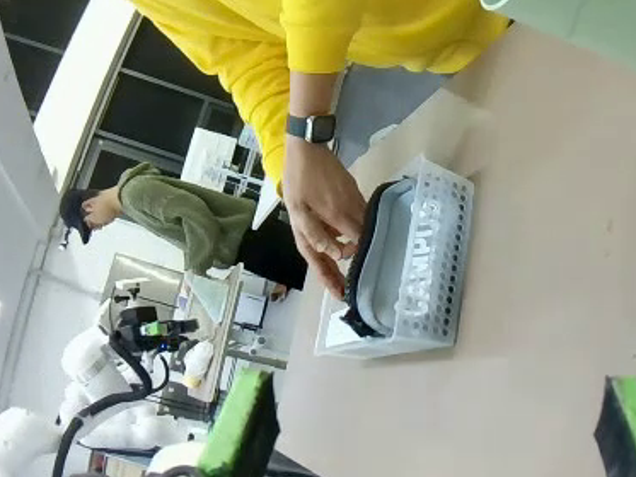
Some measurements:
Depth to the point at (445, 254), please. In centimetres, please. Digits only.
65.0
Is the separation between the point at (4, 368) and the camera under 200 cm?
No
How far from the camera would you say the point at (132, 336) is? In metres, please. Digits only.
1.187
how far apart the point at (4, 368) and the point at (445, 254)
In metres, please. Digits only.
6.027
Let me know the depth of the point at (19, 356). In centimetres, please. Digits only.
582.3
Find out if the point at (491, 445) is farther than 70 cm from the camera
No
